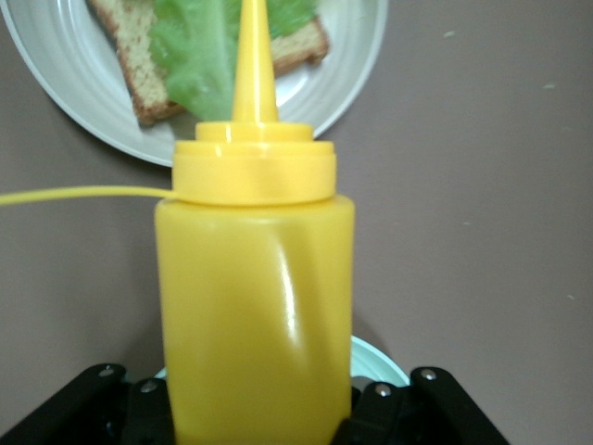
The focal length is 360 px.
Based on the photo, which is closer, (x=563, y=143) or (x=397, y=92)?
(x=397, y=92)

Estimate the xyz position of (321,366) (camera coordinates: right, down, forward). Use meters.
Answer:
(0.005, 0.034, 0.086)

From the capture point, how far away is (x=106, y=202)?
0.698ft

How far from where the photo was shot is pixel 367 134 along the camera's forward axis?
23.5 cm

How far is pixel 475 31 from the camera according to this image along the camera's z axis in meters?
0.243

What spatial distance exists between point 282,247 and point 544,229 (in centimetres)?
25.9

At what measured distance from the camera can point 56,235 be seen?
0.209m

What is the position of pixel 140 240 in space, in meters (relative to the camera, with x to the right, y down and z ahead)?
(-0.096, 0.010, 0.217)

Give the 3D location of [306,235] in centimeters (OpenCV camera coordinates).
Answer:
(0.2, 0.2, 7.9)

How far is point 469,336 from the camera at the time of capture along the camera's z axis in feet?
0.834

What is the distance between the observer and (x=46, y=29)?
18.9 centimetres

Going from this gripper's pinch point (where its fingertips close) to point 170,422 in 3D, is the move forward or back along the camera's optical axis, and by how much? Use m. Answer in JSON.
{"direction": "back", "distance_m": 0.073}

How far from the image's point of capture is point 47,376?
0.697 ft

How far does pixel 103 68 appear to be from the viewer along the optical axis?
200 millimetres

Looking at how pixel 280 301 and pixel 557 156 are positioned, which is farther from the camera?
pixel 557 156

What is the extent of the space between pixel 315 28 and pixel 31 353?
25.2 centimetres

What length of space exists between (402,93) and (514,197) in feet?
0.362

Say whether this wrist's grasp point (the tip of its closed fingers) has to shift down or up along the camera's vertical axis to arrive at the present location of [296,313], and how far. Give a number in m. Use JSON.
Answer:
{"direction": "up", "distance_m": 0.039}

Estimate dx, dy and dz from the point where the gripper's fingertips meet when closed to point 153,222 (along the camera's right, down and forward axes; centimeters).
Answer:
(-7.9, -6.0, 5.8)

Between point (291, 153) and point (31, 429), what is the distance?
8.5cm

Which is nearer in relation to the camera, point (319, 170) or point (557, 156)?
point (319, 170)

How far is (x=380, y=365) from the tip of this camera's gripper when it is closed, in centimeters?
8.8

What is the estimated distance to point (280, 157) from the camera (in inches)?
3.08

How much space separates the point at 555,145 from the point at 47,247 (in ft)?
1.131

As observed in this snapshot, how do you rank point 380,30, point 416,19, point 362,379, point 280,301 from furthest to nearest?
point 416,19, point 380,30, point 362,379, point 280,301

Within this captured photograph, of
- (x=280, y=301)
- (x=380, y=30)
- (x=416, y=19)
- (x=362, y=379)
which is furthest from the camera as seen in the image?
(x=416, y=19)

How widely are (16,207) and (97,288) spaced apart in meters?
0.065
